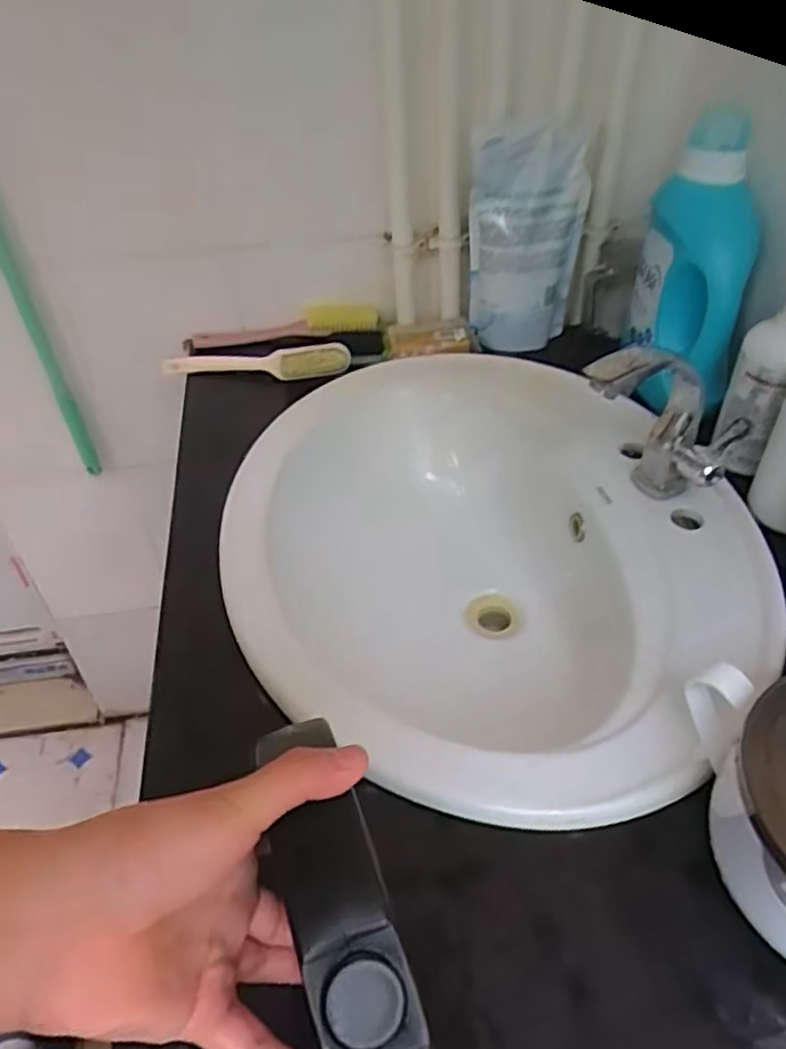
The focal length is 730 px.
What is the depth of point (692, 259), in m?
0.629
